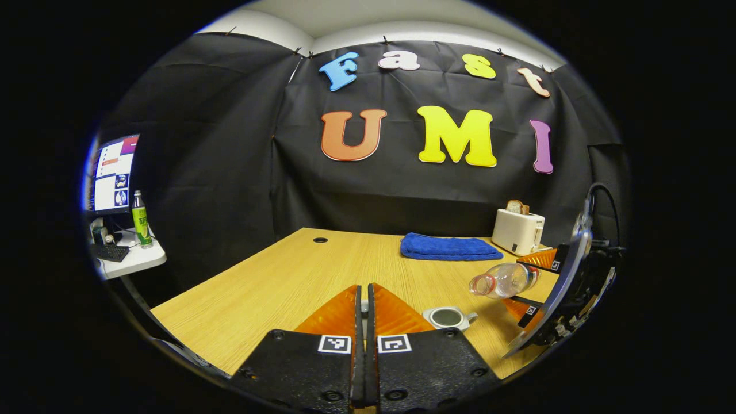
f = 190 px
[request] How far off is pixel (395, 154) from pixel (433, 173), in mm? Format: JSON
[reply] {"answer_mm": 177}
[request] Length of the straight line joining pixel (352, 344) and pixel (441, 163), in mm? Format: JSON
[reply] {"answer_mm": 730}
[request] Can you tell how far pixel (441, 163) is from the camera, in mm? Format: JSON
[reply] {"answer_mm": 662}
